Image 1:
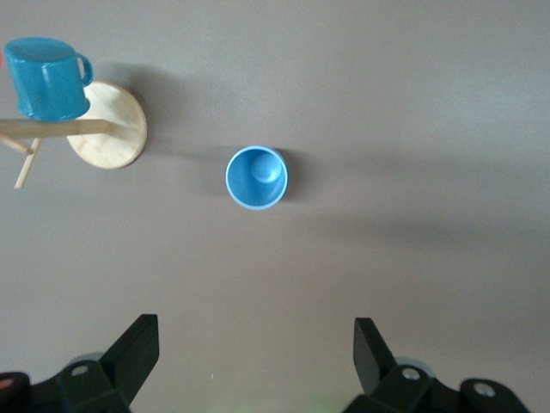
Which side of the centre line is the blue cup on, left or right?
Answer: Left.
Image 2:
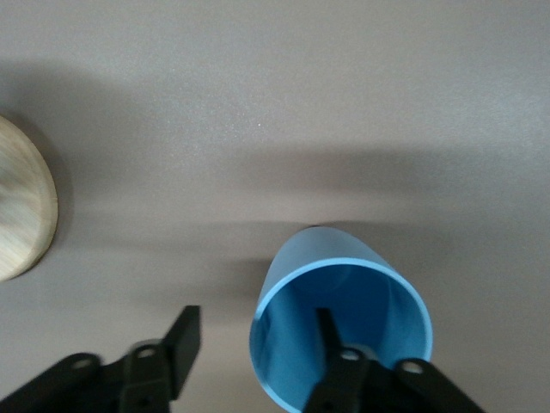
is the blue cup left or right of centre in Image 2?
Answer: Right.
